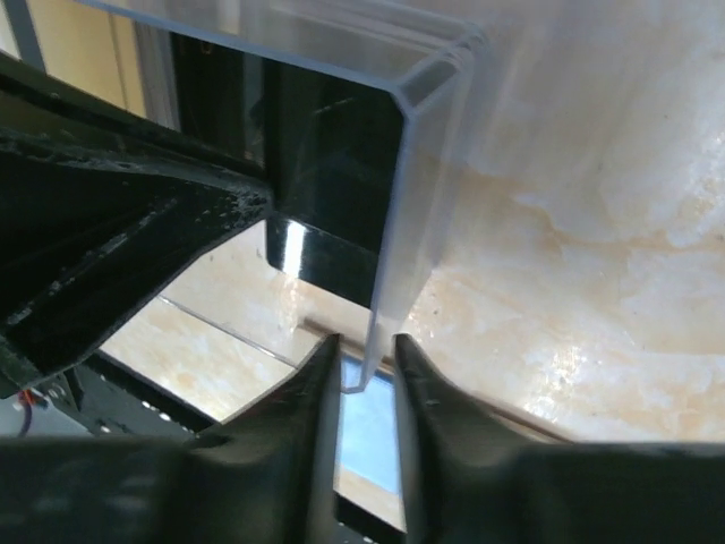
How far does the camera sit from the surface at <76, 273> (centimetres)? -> around 12.0 cm
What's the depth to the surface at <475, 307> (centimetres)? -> around 18.9 cm
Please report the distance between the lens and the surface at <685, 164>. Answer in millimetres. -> around 128 mm
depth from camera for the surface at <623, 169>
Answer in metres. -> around 0.136 m
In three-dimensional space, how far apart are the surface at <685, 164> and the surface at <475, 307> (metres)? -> around 0.086 m
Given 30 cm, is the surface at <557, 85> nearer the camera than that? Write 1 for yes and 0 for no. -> 1
